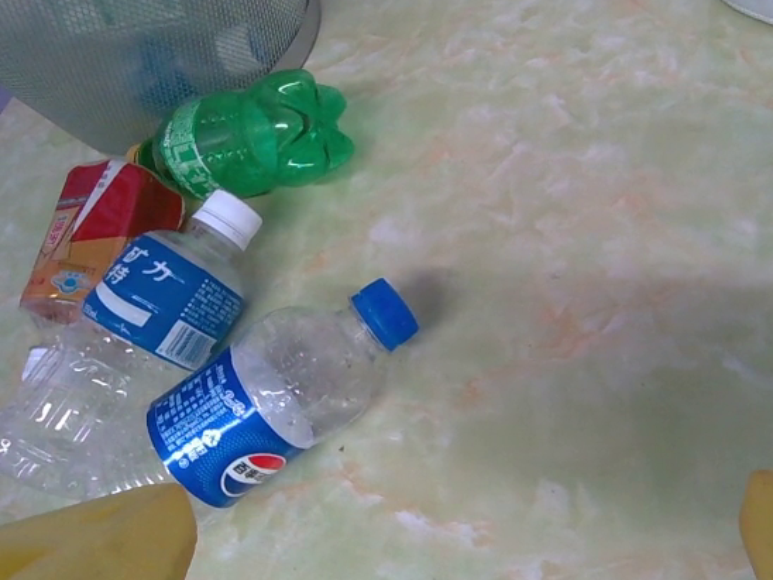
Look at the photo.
Query: Is a rightward sweep from the image centre the one that risks meeting the orange-red bottle near (90, 239)?
Result: no
Query: For a person facing the camera, which one is on their right, the green bottle near (247, 140) or the orange-red bottle near (90, 239)?
Result: the orange-red bottle
